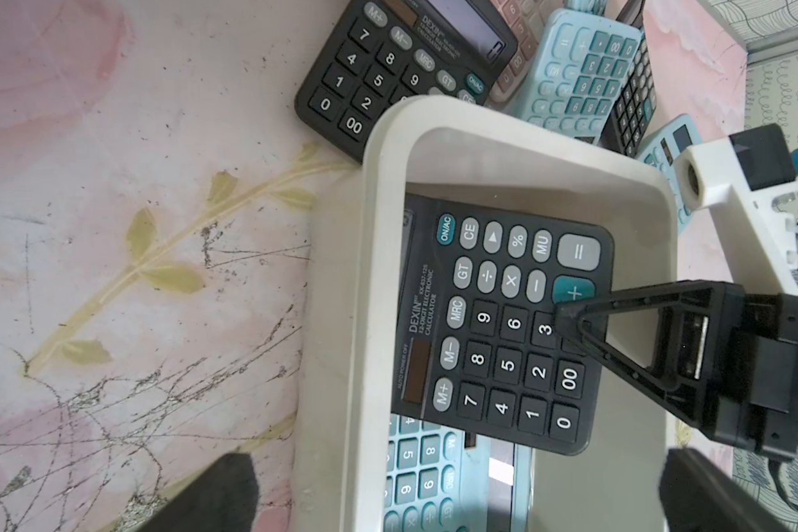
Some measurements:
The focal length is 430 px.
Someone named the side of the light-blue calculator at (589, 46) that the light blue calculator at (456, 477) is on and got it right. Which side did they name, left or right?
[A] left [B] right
A
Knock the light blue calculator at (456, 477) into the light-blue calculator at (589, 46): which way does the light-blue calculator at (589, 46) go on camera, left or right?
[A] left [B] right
B
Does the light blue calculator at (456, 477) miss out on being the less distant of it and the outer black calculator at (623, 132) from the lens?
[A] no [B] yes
A
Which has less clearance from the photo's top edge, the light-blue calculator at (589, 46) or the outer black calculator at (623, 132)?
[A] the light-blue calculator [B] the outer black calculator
A
